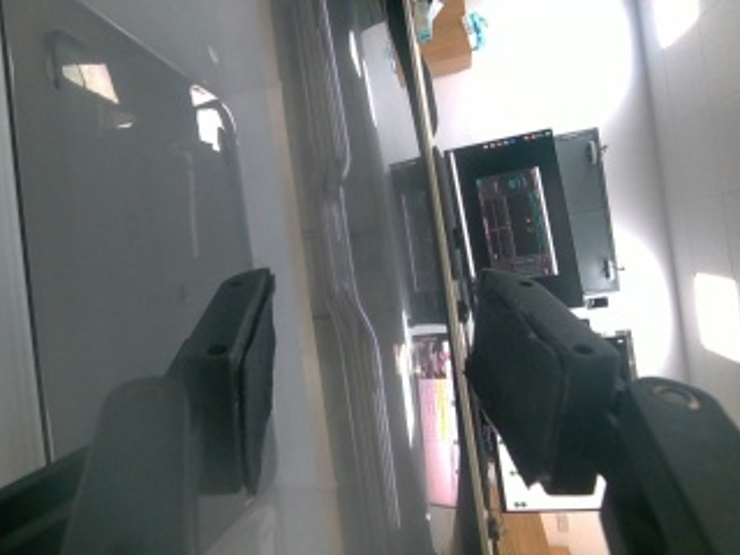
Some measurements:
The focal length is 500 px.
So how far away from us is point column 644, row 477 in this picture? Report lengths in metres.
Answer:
approximately 0.060m
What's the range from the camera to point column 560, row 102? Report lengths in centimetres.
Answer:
approximately 394.6cm
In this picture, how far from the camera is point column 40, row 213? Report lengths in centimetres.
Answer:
approximately 14.6cm
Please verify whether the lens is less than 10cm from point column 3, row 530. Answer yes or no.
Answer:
yes
